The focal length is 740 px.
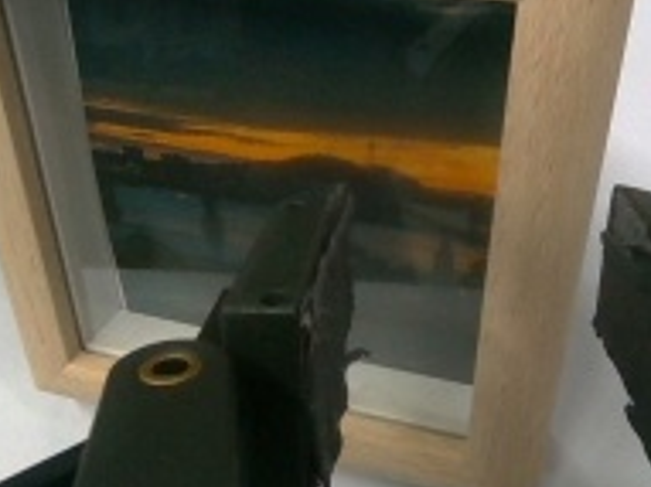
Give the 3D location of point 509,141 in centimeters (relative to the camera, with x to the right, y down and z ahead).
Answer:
(2.5, -1.4, 9.7)

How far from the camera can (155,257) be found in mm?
152

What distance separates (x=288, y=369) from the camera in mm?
74

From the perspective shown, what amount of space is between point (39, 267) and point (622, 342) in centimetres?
11.7

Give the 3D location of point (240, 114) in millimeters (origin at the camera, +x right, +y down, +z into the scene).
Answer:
(-15, -23, 131)

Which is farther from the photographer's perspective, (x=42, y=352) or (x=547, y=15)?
(x=42, y=352)

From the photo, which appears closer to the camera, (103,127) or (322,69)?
(322,69)

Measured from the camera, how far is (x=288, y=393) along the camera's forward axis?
0.07m

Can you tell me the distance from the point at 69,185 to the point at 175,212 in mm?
26

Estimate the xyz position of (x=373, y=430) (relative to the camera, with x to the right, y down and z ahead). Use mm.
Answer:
(10, 38, 151)

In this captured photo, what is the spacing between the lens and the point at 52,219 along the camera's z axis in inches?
6.16

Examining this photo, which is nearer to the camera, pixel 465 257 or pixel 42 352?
pixel 465 257

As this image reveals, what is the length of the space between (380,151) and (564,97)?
40 mm

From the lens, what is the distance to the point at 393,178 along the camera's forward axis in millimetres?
124

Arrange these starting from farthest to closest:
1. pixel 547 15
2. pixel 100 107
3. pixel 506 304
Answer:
pixel 100 107, pixel 506 304, pixel 547 15

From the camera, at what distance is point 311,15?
11.5 centimetres

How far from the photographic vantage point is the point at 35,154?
5.83 inches

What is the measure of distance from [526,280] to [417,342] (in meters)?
0.04

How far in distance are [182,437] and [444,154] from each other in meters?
0.07

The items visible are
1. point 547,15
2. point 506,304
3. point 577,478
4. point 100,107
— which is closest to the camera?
point 547,15

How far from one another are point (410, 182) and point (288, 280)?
0.173 ft

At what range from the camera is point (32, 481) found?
0.234 ft

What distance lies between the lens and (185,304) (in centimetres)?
16.0
